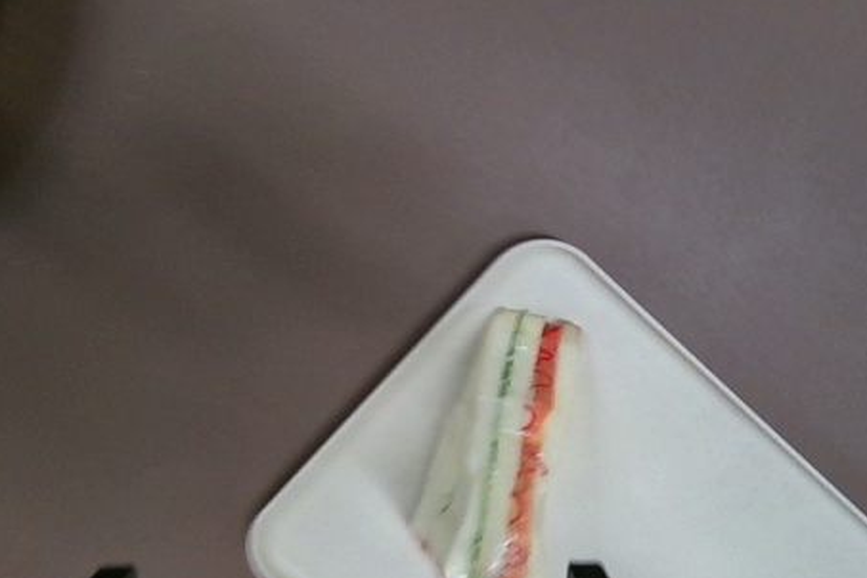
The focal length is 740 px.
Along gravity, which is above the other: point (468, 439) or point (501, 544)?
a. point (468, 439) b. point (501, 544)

b.

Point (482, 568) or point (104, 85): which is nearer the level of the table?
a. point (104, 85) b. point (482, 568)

a.

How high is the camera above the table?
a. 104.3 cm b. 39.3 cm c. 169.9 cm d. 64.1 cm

b.

